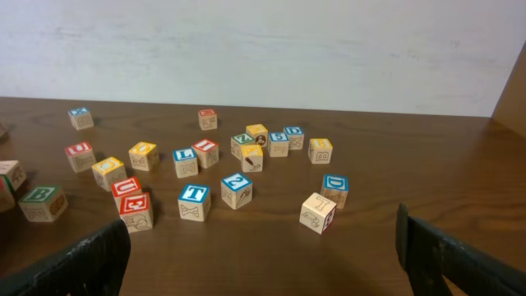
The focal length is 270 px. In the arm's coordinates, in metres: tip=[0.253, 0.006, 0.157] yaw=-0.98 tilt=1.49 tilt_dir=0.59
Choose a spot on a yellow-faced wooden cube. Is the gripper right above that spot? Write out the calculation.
Yellow-faced wooden cube: at (108, 168)
Spot straight below the gripper: below the image
Error right in the image: about -0.199 m
Error up in the image: about 0.221 m
Image right, in the arm's axes = (cos(yaw), sin(yaw)) = (cos(-0.98), sin(-0.98)) = (0.557, -0.830)
Image up, in the arm's axes = (-sin(yaw), cos(yaw)) = (0.830, 0.557)
Move = error right * image right + error up * image up = -0.199 * (0.557, -0.830) + 0.221 * (0.830, 0.557) = (0.073, 0.288) m
Goal = tip + move = (0.253, 0.006) + (0.073, 0.288) = (0.326, 0.294) m
Distance to move = sqrt(0.073^2 + 0.288^2) = 0.297 m
Lined up (within 0.02 m)? 0.297 >= 0.02, so no
